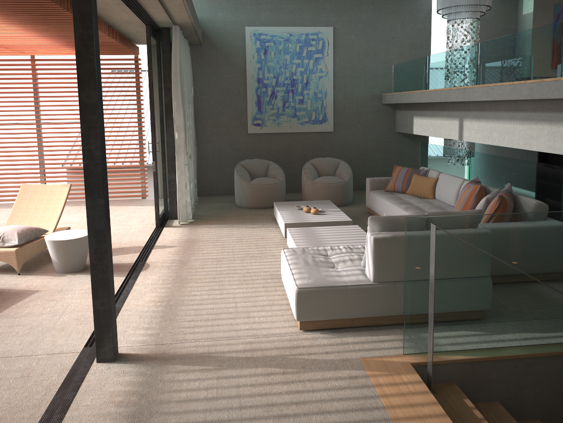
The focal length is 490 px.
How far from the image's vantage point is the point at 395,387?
311cm

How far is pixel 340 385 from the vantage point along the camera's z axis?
315cm

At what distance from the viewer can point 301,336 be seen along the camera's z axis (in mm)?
3808

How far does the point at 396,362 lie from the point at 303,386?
27.6 inches

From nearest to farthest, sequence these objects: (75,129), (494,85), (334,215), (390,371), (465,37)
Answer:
(390,371) → (494,85) → (334,215) → (465,37) → (75,129)

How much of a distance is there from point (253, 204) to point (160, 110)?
7.34ft

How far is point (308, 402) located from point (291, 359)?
0.50 meters

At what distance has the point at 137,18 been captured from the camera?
6372 mm

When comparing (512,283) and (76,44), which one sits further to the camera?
(512,283)

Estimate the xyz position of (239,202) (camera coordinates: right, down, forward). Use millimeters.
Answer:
(-728, -167, 8529)

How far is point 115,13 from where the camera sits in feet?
19.7

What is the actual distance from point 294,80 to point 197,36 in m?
2.20

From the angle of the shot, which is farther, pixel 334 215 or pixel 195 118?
pixel 195 118

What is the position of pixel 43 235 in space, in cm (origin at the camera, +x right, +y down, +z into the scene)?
(-285, 28, 587)

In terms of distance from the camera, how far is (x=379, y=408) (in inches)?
115

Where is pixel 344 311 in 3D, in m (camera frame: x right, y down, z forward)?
(0.48, 0.76, 3.83)

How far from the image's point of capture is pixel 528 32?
524cm

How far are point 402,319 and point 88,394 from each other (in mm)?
2322

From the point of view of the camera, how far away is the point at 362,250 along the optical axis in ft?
15.1

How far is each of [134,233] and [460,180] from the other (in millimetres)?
4556

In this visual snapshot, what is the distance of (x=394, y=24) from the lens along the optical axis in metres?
9.44

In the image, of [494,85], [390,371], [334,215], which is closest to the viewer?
[390,371]

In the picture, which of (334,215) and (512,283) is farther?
(334,215)
